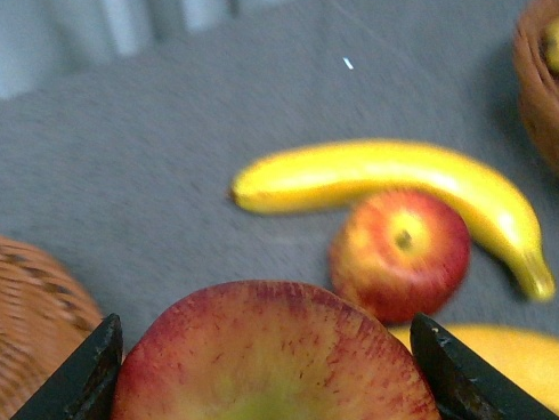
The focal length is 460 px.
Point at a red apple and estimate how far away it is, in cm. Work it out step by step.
Location: (264, 386)
Endpoints: (116, 387), (427, 387)
Span in pixels = 427 − 116 = 311 px
True span ≈ 5.4 cm
Distance = focal length × true span / span in pixels = 460 × 5.4 / 311 = 8.0 cm
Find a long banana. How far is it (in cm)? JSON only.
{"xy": [316, 177], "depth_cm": 29.0}
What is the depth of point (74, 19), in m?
0.421
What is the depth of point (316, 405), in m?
0.073
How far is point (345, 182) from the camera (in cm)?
29.0
